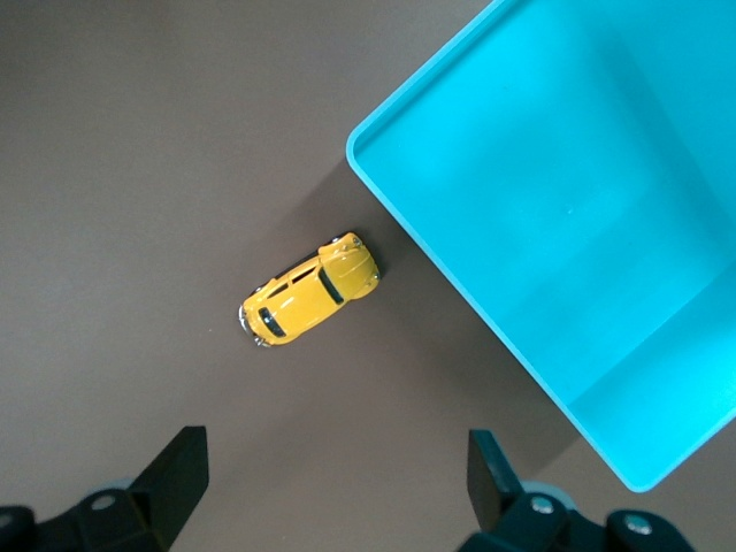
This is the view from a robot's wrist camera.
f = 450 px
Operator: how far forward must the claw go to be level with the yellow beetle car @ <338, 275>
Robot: Around 0.164m.
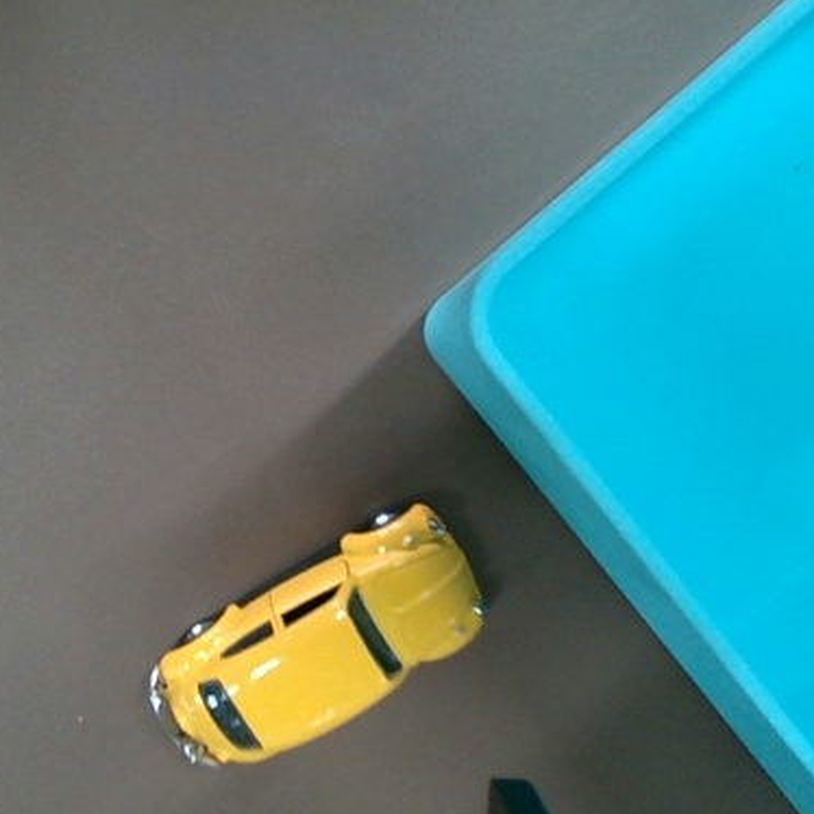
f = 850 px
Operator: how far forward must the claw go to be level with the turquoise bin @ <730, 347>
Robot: Around 0.120m.
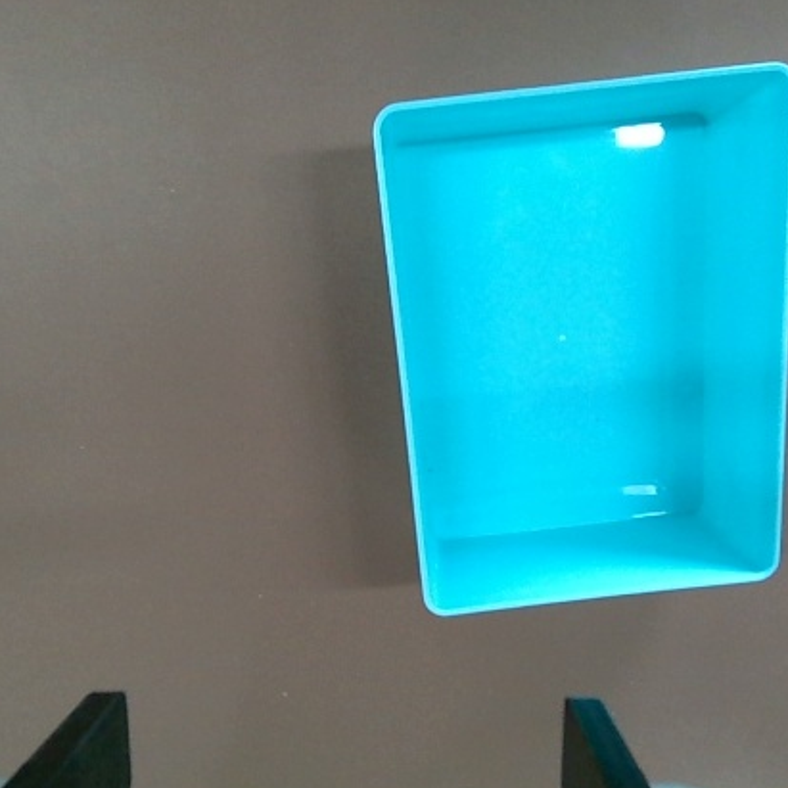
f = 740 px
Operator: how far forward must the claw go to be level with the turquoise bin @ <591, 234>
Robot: Around 0.386m.
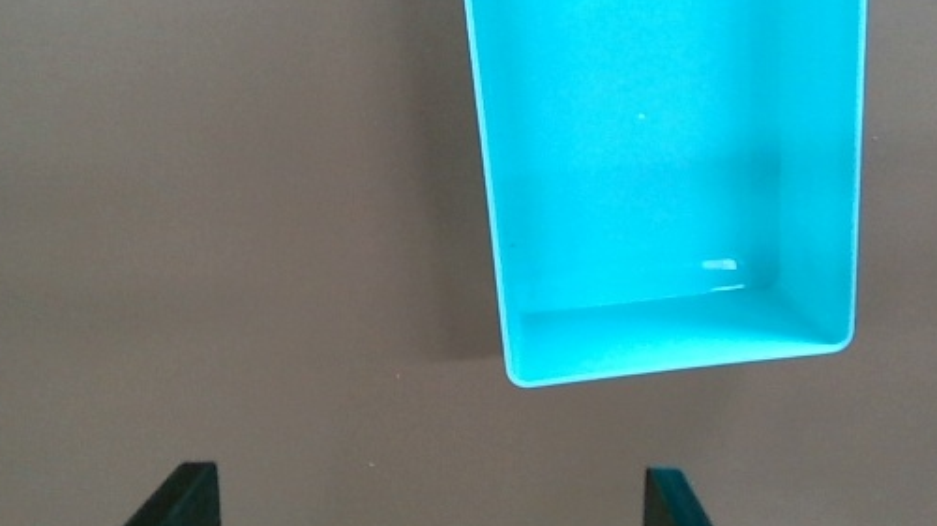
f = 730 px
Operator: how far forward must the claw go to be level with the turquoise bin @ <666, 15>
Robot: Around 0.386m.
